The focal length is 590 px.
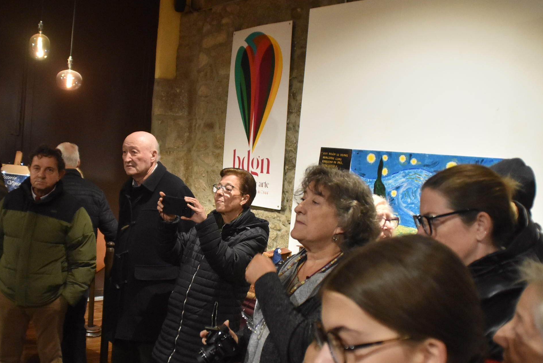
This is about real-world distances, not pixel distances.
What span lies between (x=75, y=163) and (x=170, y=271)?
129 centimetres

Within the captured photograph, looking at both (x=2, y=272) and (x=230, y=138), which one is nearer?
(x=2, y=272)

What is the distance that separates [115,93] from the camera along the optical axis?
6.70 meters

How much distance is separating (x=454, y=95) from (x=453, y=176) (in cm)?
273

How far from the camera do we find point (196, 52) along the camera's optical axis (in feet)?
22.3

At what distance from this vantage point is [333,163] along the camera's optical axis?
4.93m

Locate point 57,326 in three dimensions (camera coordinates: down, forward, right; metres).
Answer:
(0.82, 3.22, -1.21)

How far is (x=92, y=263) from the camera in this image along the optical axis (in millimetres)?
3341

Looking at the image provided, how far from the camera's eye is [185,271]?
2785mm

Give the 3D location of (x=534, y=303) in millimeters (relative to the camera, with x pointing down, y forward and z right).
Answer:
(224, 1103, 482)

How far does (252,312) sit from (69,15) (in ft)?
14.2

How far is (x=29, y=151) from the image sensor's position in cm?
610

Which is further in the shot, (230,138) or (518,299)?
(230,138)

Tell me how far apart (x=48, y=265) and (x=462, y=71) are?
2.99 meters

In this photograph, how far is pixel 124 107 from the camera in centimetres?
677

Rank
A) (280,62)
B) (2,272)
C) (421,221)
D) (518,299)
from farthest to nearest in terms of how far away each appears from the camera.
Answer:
1. (280,62)
2. (2,272)
3. (421,221)
4. (518,299)

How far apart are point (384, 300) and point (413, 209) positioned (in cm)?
353

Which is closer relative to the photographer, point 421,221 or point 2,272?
point 421,221

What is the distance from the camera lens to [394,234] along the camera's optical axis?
11.5 ft

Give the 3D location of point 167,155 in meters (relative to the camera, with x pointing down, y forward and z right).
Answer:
(-0.31, 6.83, -1.21)

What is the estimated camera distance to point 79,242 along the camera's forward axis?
3.28 metres

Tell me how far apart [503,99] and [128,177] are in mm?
4327

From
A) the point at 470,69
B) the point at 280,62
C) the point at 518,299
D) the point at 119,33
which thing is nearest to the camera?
the point at 518,299
